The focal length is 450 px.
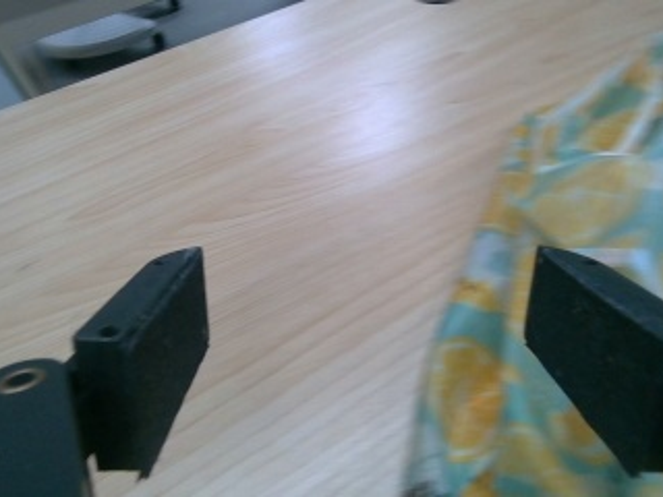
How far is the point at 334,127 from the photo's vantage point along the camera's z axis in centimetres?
32.5

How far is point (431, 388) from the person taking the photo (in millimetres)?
191

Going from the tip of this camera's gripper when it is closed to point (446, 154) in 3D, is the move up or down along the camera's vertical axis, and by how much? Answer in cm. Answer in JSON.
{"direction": "up", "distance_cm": 6.9}

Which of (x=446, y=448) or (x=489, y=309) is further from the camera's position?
(x=489, y=309)

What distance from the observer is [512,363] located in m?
0.186

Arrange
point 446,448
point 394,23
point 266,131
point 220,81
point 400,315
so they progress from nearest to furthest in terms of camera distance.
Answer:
point 446,448
point 400,315
point 266,131
point 220,81
point 394,23

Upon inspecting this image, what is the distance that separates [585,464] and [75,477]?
0.173 m

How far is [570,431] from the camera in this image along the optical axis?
0.167 m

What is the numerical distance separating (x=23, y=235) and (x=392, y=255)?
0.763 ft

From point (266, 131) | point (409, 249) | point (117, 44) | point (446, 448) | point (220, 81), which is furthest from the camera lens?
point (117, 44)

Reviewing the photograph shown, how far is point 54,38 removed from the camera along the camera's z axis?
1551 mm

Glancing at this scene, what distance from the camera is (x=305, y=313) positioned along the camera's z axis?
22.7cm

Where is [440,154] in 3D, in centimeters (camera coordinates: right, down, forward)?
(7.1, -6.2, 29.6)

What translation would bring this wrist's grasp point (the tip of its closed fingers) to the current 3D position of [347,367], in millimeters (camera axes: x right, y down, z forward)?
(1, 47, 93)

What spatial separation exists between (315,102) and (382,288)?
0.588ft

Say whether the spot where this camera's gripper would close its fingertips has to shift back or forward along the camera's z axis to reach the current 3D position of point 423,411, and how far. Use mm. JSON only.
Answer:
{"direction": "forward", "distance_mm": 75}

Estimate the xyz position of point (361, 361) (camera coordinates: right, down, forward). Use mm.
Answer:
(14, 52, 208)

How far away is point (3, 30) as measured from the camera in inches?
41.21

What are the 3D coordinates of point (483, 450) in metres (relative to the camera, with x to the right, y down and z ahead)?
(0.059, 0.079, 0.176)

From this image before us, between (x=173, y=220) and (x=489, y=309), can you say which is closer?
(x=489, y=309)

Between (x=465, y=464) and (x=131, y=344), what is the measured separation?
0.499ft

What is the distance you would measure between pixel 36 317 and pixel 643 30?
488 mm

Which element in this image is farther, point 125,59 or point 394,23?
point 125,59

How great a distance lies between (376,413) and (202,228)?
150 mm

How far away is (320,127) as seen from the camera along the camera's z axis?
0.326 meters

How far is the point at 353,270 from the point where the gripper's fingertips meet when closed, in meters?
0.128

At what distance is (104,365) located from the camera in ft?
0.209
